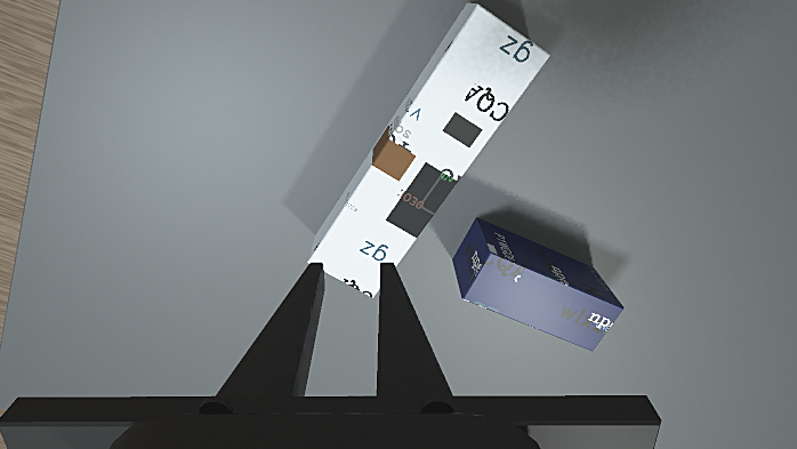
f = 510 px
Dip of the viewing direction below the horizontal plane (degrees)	65
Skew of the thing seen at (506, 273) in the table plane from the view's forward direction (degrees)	62
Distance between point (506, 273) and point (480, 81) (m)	0.116
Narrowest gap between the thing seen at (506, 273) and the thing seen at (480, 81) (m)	0.038
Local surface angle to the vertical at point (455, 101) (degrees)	90
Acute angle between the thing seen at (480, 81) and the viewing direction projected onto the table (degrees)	36
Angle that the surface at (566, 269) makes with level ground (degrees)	90
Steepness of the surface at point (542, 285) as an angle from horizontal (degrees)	0
